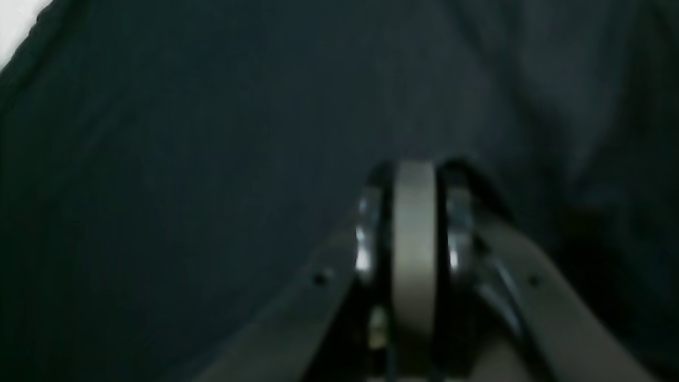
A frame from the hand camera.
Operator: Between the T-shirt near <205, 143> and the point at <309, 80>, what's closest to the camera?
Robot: The point at <309, 80>
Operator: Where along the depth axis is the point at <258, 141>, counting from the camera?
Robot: 30.5 centimeters
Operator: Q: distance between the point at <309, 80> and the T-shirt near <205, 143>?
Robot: 9.0 centimeters
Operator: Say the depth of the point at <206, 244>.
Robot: 33.2 centimeters
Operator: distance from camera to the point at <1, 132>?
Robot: 55.8 centimeters
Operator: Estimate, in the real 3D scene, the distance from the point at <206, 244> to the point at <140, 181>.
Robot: 8.5 centimeters
